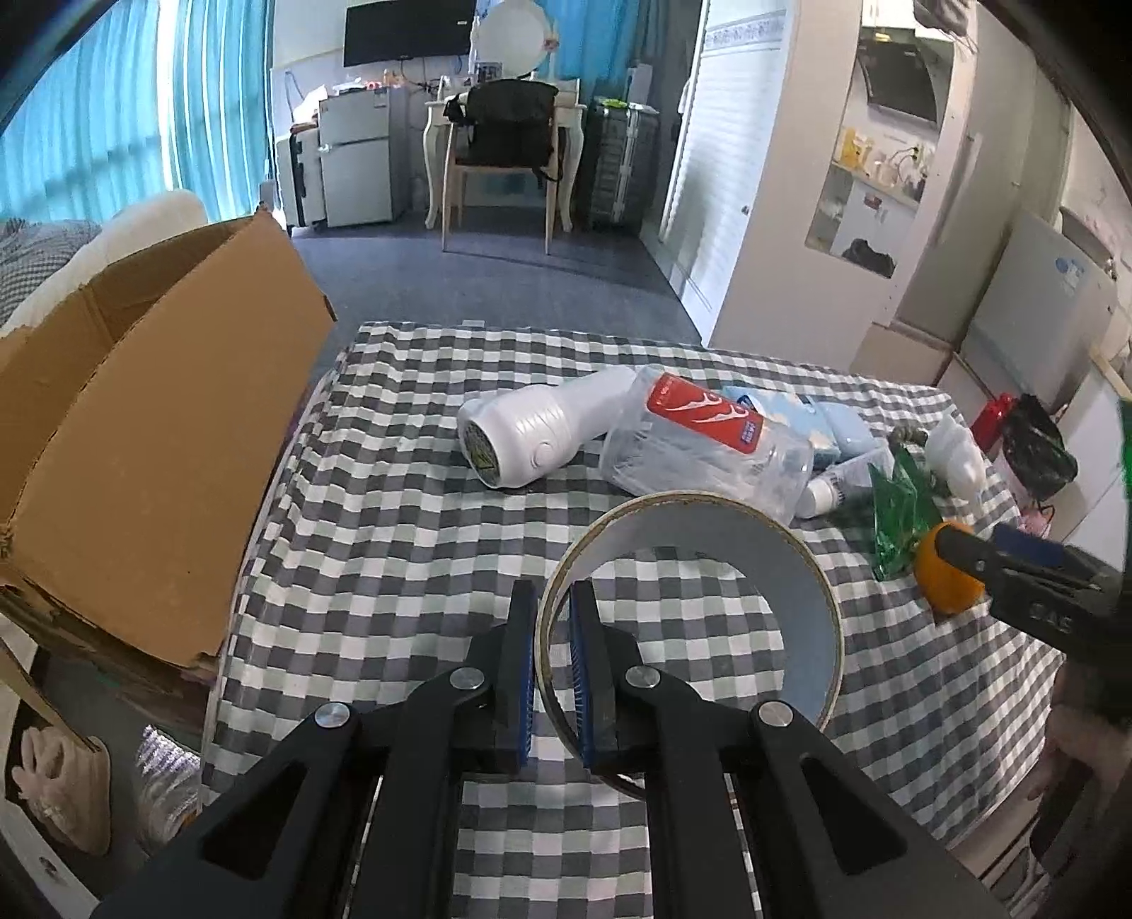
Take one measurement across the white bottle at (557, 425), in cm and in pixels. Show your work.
True size ~ 3.8 cm
Opposite edges: (549, 385), (565, 465)
Size in the image = sqrt((565 - 549)**2 + (465 - 385)**2) = 82 px
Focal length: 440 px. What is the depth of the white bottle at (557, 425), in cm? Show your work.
Depth = focal length * true size / size in the image = 440 * 3.8 / 82 = 20.4 cm
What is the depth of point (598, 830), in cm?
11.5
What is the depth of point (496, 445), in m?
0.184
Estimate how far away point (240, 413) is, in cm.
17.4
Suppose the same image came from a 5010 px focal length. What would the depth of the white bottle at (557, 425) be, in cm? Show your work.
Depth = focal length * true size / size in the image = 5010 * 3.8 / 82 = 232.2 cm
